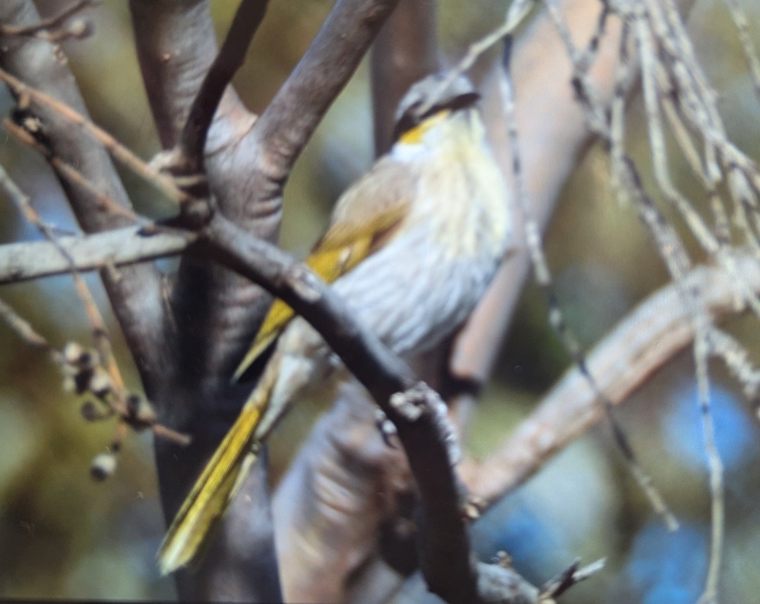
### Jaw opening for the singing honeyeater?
About 0.052 m

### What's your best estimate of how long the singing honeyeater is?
About 0.185 m

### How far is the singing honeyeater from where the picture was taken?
About 0.375 m

